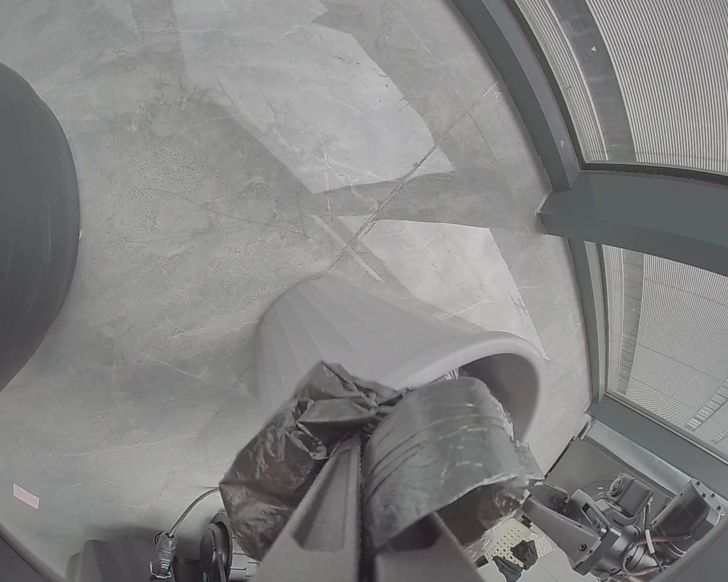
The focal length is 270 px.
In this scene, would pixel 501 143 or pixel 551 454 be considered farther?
pixel 551 454

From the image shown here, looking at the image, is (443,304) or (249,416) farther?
(443,304)

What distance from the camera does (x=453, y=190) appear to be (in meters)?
0.396

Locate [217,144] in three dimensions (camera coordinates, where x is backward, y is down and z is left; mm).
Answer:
(-245, -154, 151)

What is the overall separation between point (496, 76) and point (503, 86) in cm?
2.4

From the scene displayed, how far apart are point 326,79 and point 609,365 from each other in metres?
1.554

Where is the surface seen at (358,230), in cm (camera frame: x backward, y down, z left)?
(-34.4, -7.7, 0.7)

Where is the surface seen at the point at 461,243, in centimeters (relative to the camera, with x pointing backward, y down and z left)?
(-43.1, -7.9, -15.9)

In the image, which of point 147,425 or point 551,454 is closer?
point 147,425

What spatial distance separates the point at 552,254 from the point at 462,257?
1.063 feet

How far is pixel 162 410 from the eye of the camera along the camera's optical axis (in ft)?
0.928

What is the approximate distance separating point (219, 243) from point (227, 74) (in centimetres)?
18.6

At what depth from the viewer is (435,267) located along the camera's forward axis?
419 mm

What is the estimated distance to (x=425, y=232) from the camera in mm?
392

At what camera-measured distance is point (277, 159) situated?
27.7 cm

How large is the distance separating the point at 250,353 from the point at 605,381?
5.554 feet

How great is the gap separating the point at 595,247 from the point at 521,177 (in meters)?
0.352

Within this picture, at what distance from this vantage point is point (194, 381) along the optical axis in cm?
29.6

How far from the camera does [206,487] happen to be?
33.8 centimetres

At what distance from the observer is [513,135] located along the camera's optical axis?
42.6cm

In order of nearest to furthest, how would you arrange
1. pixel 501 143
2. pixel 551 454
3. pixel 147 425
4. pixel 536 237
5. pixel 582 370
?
pixel 147 425, pixel 501 143, pixel 536 237, pixel 582 370, pixel 551 454

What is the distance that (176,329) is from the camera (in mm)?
273

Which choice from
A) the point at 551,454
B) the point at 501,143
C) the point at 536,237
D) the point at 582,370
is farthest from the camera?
the point at 551,454
